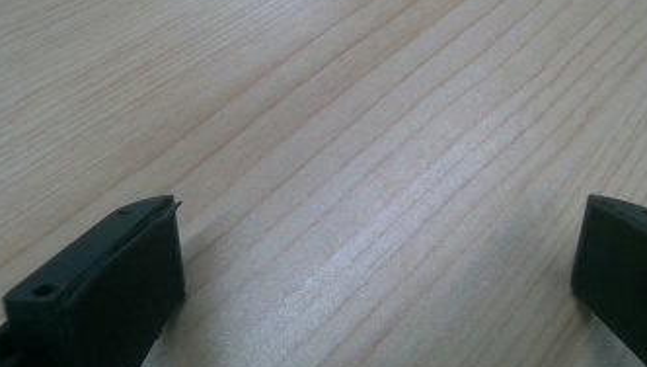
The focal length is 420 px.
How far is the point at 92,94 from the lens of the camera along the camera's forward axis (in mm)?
127

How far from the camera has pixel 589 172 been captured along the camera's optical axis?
110mm

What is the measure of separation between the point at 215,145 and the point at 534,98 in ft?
0.302

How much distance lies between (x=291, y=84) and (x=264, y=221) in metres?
0.044

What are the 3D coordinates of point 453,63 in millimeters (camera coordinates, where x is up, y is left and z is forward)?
(36, -39, 128)

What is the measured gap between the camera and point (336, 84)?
0.126m

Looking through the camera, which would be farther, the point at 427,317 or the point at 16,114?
the point at 16,114

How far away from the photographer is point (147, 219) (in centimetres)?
7.8

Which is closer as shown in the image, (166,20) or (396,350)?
(396,350)

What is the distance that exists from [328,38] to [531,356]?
0.104 meters

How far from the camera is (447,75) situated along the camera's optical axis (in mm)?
126

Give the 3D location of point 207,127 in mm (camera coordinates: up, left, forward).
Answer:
(16, 33, 120)

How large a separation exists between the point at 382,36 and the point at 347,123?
0.116ft

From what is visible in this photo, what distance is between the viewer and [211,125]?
12.0cm

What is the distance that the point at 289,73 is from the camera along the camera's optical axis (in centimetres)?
12.8

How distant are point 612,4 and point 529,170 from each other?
7.4cm

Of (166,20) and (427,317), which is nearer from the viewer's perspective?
(427,317)

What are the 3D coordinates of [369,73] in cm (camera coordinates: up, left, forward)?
(3.3, -1.4, 12.7)

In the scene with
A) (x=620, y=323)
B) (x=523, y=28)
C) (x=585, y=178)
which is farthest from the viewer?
(x=523, y=28)

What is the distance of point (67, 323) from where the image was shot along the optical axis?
0.185 feet

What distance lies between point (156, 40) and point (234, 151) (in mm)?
51

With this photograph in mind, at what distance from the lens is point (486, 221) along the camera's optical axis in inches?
4.11

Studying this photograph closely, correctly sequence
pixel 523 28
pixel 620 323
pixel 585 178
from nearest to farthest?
pixel 620 323 < pixel 585 178 < pixel 523 28
